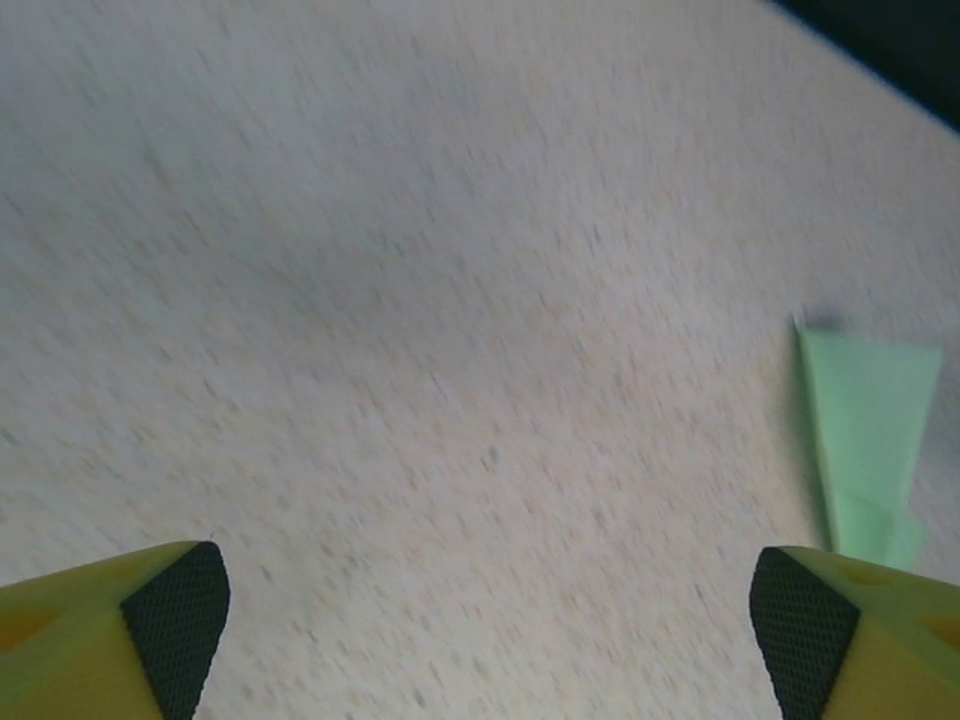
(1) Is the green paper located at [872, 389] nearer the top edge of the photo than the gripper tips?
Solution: Yes.
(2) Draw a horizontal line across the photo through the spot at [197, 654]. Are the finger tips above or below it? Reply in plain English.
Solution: In the photo, the finger tips are above the spot at [197, 654].
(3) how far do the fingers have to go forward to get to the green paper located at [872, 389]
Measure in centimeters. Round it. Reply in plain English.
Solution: Something like 26 centimetres.
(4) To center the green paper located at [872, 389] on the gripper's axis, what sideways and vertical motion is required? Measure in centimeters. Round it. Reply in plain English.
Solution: Move the gripper 25 centimetres to the right and 12 centimetres down.
